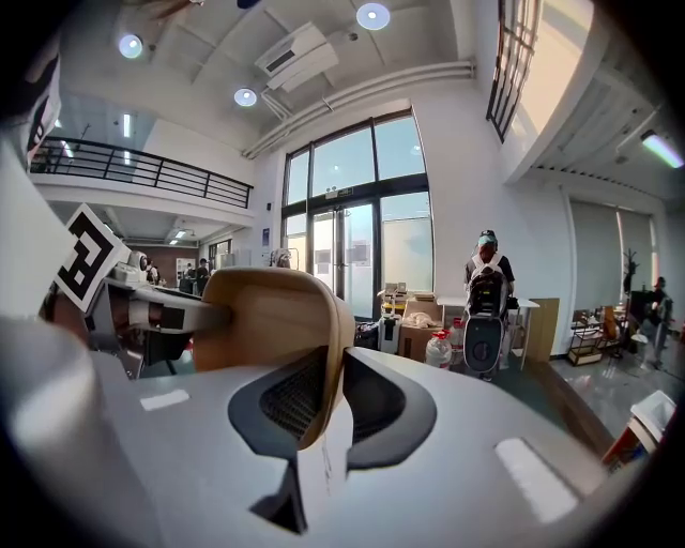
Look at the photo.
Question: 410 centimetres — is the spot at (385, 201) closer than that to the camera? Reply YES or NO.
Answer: YES

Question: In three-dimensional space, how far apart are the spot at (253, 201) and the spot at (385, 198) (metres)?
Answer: 3.692 metres

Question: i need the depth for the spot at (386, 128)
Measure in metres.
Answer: 2.567 metres

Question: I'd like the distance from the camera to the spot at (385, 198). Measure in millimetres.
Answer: 2686 millimetres

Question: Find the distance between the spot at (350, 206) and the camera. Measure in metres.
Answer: 3.007 metres

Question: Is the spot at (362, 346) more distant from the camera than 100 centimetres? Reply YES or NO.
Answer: YES

